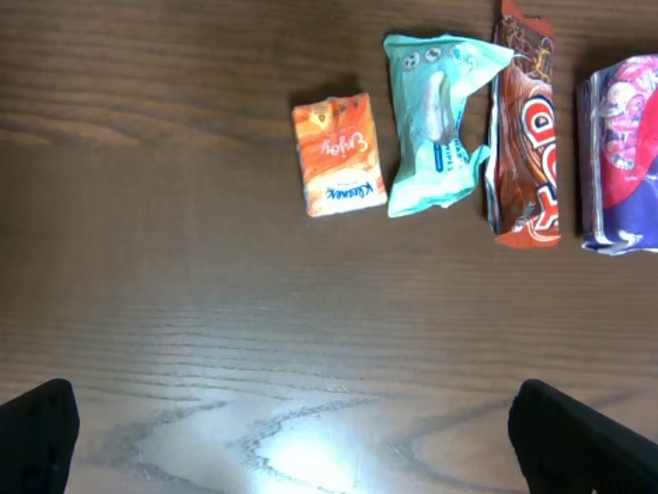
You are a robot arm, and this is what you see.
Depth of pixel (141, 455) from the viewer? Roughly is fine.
~31 centimeters
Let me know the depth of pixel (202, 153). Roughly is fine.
~31 centimeters
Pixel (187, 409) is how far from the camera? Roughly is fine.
~32 centimeters
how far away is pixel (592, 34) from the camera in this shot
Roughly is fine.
~35 centimeters
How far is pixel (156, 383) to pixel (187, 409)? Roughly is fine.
~3 centimeters
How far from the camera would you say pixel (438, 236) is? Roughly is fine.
~34 centimeters
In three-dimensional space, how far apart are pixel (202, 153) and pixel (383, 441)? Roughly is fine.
~25 centimeters
